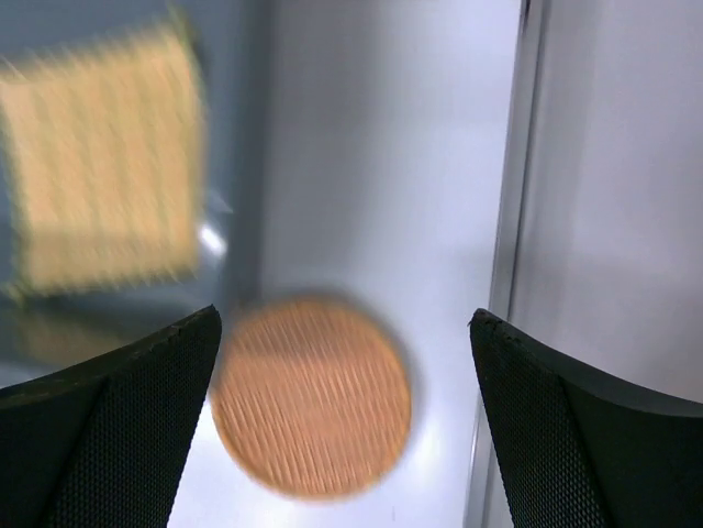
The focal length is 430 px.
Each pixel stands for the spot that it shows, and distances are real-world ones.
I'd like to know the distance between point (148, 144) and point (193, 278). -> ~4.8 inches
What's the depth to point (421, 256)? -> ~14.5 inches
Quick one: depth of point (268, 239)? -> ~15.2 inches
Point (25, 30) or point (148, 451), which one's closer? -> Point (148, 451)
